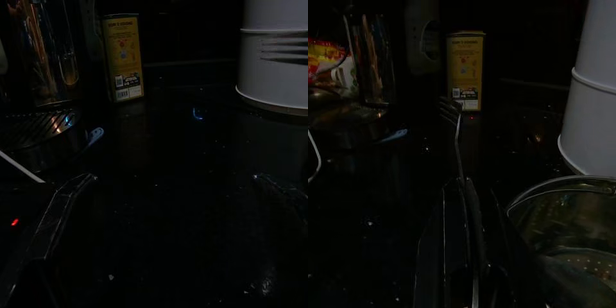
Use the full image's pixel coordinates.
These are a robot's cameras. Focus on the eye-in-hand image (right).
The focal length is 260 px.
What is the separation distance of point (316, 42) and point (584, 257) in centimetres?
64.4

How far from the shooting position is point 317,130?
371 mm

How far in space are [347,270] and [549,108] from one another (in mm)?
417

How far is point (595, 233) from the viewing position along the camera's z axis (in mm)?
214

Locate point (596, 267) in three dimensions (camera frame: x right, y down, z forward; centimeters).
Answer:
(10.7, 9.1, 21.7)

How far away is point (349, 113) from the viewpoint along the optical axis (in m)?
0.42

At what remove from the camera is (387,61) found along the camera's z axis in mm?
400

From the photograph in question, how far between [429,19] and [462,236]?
0.42m

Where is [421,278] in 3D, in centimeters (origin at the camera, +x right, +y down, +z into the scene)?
(-1.0, 3.1, 6.6)

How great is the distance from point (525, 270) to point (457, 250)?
0.059 feet

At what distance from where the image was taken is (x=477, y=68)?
46.8cm

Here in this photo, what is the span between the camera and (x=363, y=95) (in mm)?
440

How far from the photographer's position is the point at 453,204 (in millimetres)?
85

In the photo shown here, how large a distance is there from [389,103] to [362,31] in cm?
11.5

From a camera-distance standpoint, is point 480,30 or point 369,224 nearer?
point 369,224

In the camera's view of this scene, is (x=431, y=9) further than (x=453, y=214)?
Yes

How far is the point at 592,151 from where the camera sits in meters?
0.28

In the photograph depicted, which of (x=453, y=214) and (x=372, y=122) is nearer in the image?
(x=453, y=214)

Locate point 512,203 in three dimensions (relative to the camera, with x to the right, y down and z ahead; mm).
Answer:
(35, 34, 184)

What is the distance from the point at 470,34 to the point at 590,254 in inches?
14.89

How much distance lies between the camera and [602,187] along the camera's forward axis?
7.84 inches

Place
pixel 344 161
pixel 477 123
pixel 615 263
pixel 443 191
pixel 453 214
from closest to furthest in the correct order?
1. pixel 453 214
2. pixel 443 191
3. pixel 615 263
4. pixel 344 161
5. pixel 477 123

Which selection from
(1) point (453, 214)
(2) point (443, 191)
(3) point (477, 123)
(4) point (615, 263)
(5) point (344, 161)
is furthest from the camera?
(3) point (477, 123)
